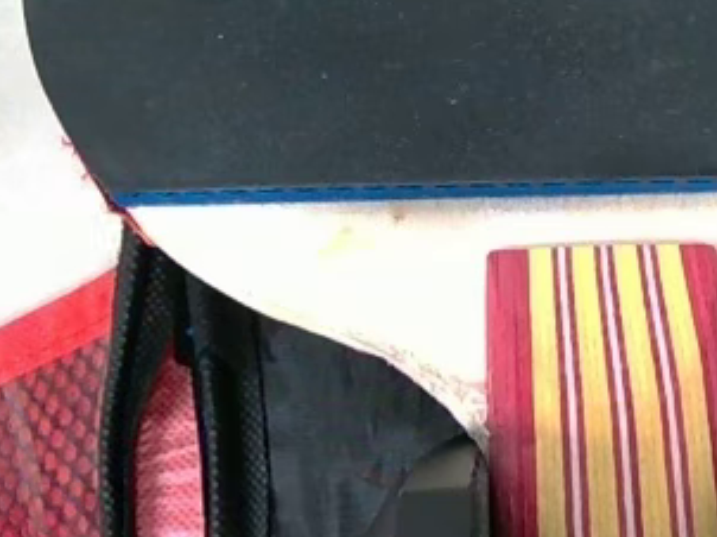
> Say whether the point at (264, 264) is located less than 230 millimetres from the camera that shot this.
Yes.
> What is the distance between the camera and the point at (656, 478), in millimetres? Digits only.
78
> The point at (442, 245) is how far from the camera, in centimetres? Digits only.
9.9
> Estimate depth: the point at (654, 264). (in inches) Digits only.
3.5
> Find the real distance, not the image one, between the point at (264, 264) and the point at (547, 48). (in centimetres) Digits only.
3.8
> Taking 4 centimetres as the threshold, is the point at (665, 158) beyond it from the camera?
Yes.
